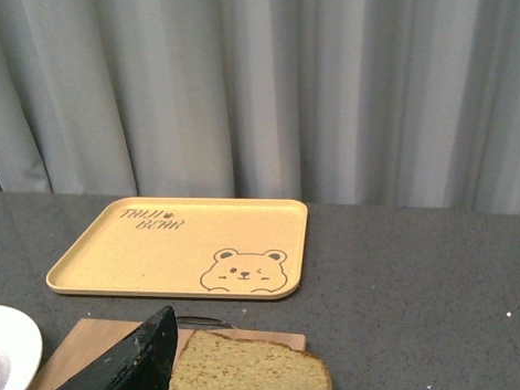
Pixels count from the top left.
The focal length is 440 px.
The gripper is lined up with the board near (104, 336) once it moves 22.3 centimeters to the left and 25.8 centimeters down.
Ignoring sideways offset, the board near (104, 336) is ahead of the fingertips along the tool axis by 25.1 centimeters.
